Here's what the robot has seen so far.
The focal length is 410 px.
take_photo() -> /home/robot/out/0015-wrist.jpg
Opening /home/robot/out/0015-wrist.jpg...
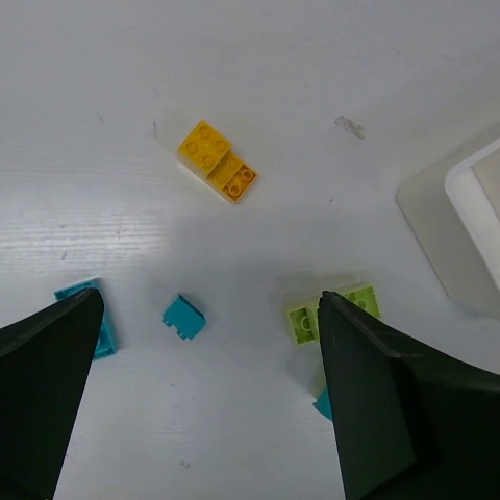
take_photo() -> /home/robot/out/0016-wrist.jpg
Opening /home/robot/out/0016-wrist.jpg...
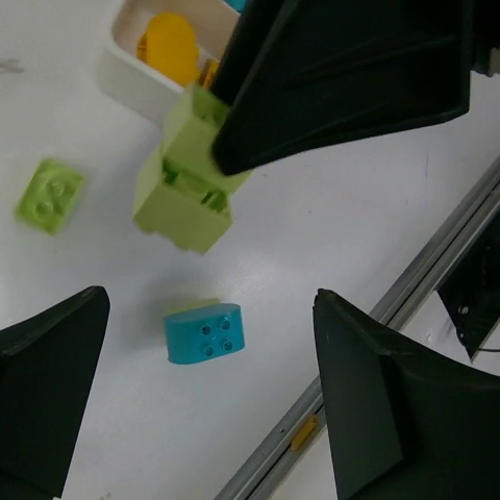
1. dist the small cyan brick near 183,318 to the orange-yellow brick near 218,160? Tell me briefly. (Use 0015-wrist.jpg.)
Just about 5.0 inches.
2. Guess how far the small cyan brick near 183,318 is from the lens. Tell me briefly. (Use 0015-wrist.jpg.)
About 12.9 inches from the camera.
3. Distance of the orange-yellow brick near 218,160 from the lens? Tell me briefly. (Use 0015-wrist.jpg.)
About 12.5 inches.
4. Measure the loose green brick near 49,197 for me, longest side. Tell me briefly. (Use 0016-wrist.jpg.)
About 2.1 inches, I think.
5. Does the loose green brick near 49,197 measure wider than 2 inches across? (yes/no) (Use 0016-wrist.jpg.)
no
